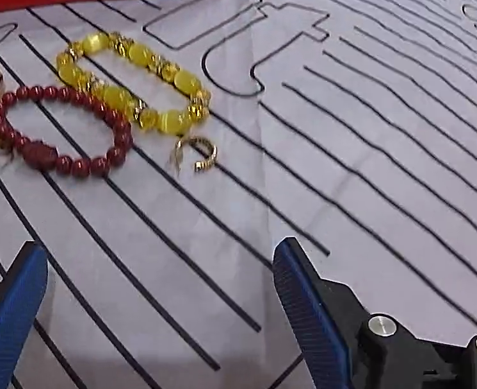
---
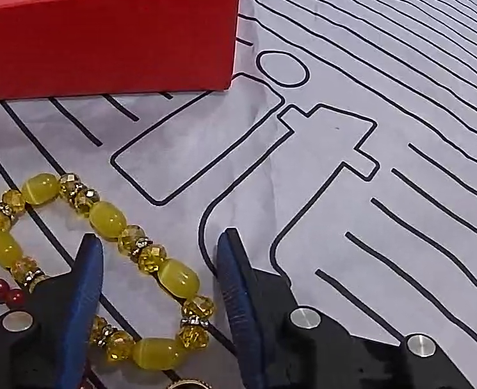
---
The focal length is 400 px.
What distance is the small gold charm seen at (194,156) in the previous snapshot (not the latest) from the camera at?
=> 0.162 m.
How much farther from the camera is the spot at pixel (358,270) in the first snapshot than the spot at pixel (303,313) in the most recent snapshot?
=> 0.058 m.
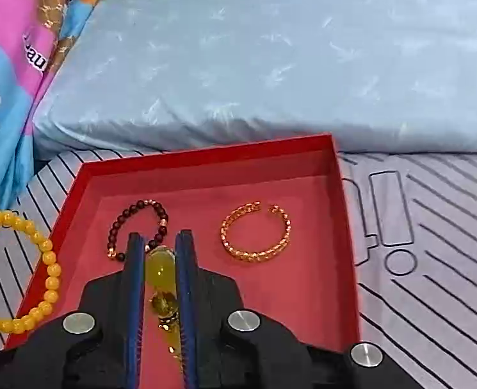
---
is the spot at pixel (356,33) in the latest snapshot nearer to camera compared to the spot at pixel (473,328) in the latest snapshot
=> No.
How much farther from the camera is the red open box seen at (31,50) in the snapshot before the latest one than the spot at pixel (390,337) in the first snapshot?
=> 0.054 m.
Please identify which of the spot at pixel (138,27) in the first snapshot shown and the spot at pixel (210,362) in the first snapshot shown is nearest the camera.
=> The spot at pixel (210,362) in the first snapshot shown.
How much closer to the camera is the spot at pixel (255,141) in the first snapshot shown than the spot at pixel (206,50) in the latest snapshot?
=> 0.319 m.
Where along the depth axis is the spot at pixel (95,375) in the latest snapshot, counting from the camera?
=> 0.068 m.
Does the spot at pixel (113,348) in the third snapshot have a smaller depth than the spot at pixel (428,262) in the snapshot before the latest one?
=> Yes.
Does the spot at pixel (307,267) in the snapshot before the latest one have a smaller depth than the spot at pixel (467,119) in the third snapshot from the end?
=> Yes.
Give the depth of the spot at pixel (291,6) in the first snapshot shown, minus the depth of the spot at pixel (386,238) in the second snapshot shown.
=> 0.087 m.
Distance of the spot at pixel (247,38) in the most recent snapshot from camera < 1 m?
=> Yes.
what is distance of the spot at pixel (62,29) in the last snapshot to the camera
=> 0.597 m.
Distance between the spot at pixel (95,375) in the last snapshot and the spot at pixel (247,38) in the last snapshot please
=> 0.487 m.
